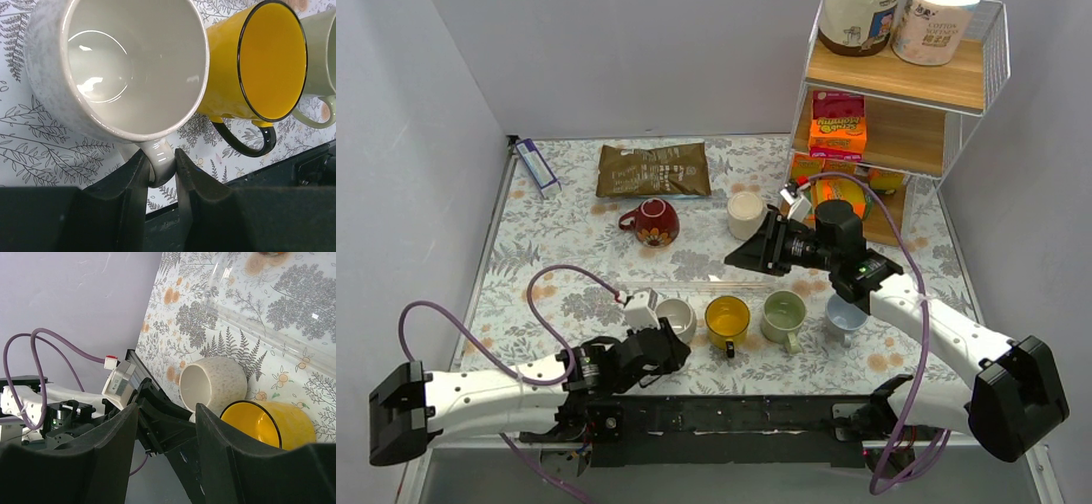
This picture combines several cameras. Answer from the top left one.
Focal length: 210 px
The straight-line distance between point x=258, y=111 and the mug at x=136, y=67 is 10.6 cm.
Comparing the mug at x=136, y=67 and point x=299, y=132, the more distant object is point x=299, y=132.
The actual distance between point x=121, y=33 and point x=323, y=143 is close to 43.5 cm.
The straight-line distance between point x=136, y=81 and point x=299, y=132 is 31.8 cm.
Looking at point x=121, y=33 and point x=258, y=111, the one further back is point x=258, y=111.
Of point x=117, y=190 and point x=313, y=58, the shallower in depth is point x=117, y=190.
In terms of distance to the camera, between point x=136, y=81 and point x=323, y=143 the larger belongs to point x=323, y=143.
